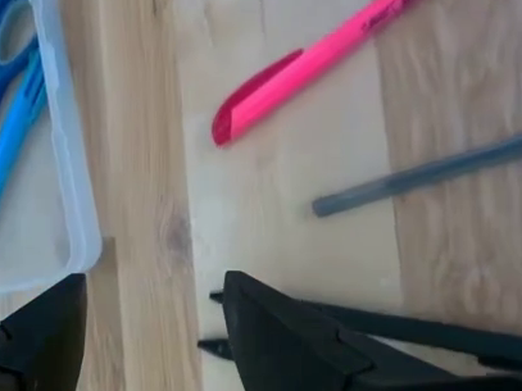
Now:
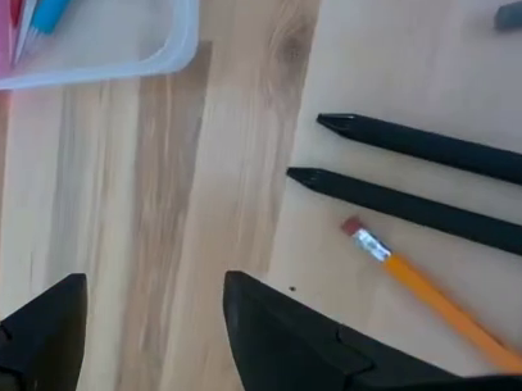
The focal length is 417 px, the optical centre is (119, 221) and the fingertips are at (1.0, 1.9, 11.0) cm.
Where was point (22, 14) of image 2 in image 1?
out of view
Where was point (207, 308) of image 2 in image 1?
out of view
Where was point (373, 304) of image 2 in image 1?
out of view
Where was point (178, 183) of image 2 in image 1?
[113, 364]
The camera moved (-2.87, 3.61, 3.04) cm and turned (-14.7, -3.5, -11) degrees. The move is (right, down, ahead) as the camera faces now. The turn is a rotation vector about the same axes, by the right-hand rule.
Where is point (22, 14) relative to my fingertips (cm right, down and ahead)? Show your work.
Match in image 1: out of view, so can't triangulate
Depth by eye ≈ 23.9 cm
Right of the camera = (x - centre x) × depth / focal length = (22 - 119) × 23.9 / 417 = -5.6 cm
Down from the camera = (y - centre y) × depth / focal length = (14 - 221) × 23.9 / 417 = -11.9 cm
From the fingertips = (right, down, depth) - fingertips = (-5.6, -11.9, 23.9) - (1.0, 1.9, 11.0) = (-6.6, -13.8, 12.9) cm
Between the fingers? no
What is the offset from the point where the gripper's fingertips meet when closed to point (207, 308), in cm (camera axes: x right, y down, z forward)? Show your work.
Match in image 1: out of view, so can't triangulate
Depth by eye ≈ 21.0 cm
Right of the camera = (x - centre x) × depth / focal length = (207 - 119) × 21.0 / 417 = 4.4 cm
Down from the camera = (y - centre y) × depth / focal length = (308 - 221) × 21.0 / 417 = 4.4 cm
From the fingertips = (right, down, depth) - fingertips = (4.4, 4.4, 21.0) - (1.0, 1.9, 11.0) = (3.4, 2.5, 10.0) cm
Between the fingers? no
